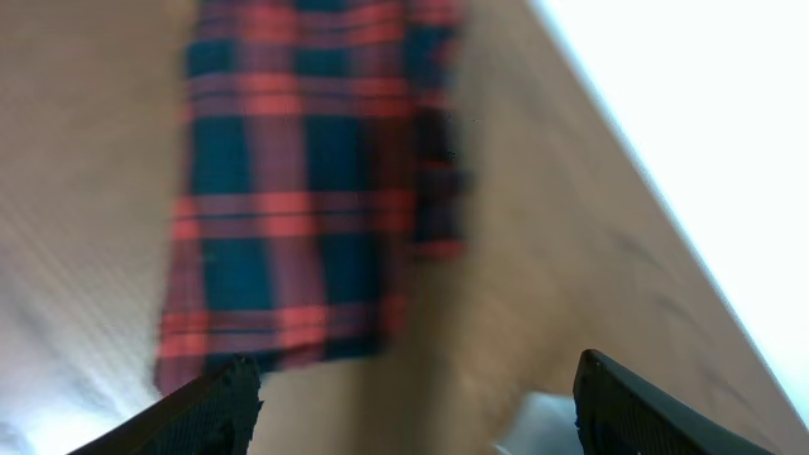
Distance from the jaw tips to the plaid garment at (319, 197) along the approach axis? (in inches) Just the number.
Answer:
7.5
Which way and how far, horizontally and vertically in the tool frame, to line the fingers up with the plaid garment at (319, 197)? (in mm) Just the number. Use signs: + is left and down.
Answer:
+60, +33
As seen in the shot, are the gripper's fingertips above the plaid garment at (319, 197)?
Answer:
no
